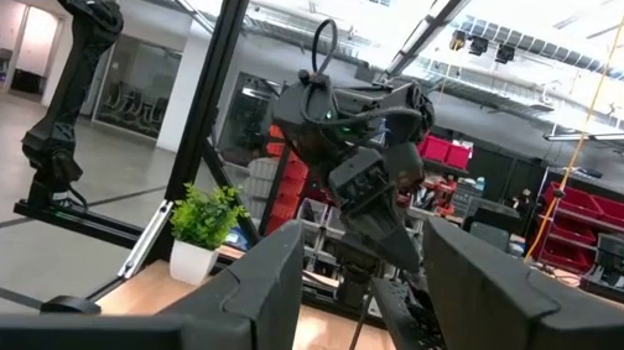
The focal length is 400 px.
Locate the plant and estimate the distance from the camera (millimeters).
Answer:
(207,231), 653 millimeters

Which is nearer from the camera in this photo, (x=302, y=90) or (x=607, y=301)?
(x=302, y=90)

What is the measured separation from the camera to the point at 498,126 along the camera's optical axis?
181.48 inches

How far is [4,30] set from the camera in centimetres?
437.7

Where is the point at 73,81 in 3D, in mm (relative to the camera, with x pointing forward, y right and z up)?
(693, -411, 162)

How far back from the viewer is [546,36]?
3697 millimetres

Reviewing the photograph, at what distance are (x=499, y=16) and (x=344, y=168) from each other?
3.999m

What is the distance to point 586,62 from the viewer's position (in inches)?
149.58

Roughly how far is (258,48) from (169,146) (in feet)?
5.327

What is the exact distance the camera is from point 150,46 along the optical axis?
192.88 inches

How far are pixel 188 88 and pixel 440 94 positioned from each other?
3046 mm

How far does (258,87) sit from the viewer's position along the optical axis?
15.201 feet

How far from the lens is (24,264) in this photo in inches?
84.68

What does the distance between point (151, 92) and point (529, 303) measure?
537.4 centimetres

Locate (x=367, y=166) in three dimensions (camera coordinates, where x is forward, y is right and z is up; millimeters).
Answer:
(404, 56, 9)

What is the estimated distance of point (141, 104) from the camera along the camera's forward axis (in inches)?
194.03
